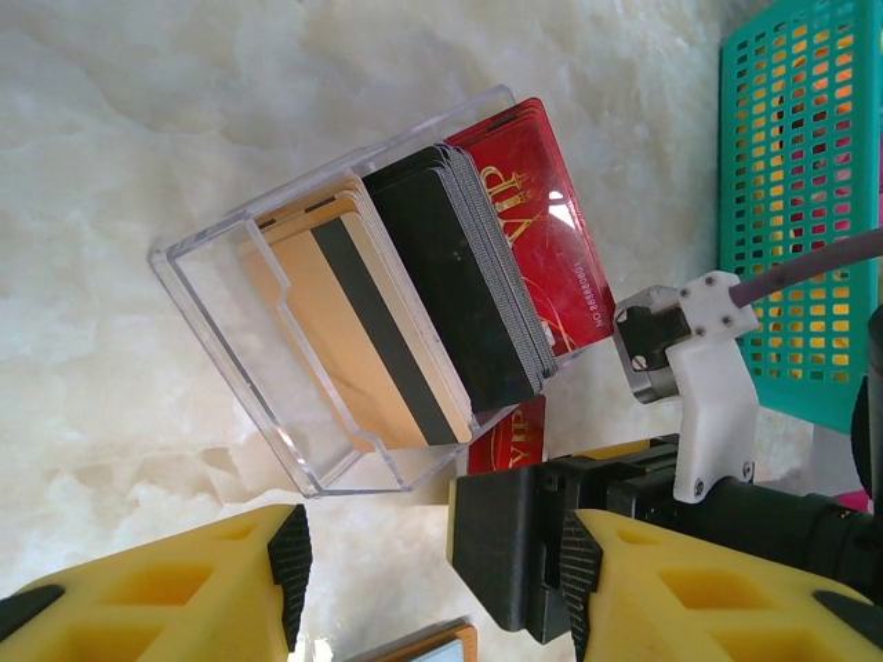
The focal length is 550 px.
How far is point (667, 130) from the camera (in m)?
0.374
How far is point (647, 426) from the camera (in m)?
0.358
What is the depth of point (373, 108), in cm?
22.6
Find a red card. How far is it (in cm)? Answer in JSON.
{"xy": [513, 148], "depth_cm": 18.3}
